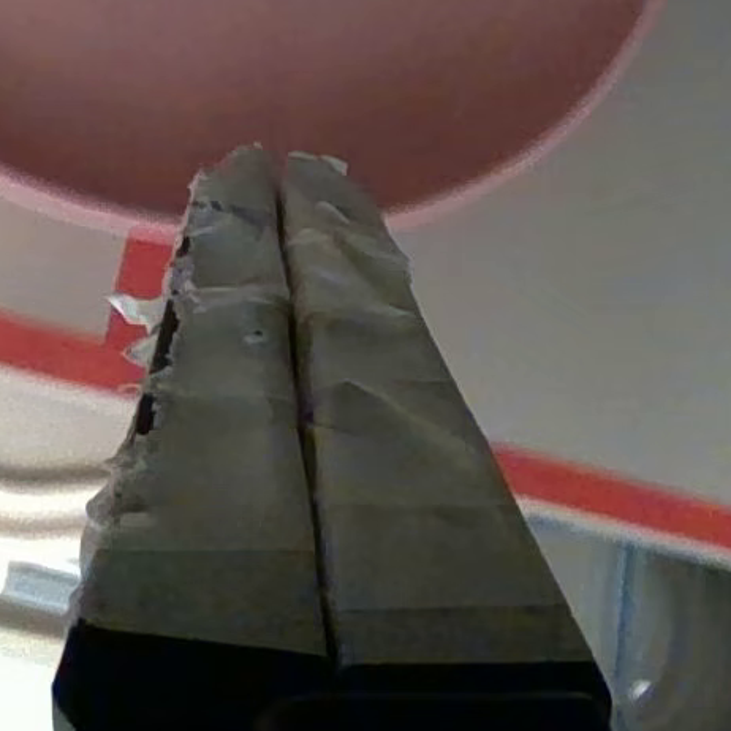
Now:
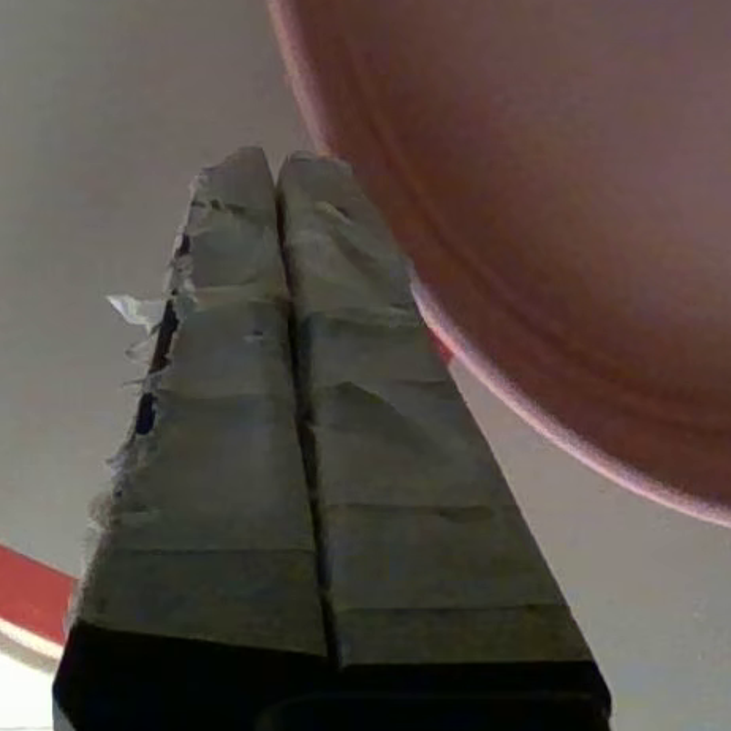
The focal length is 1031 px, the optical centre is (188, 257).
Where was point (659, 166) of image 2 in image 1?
out of view
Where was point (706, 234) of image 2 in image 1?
out of view
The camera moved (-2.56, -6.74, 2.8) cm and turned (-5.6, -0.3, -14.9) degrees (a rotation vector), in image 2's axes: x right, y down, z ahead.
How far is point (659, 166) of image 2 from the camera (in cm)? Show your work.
Same point in image 1: out of view, so can't triangulate
Estimated depth ~ 16.3 cm
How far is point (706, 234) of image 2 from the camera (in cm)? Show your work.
Same point in image 1: out of view, so can't triangulate
Estimated depth ~ 16.3 cm
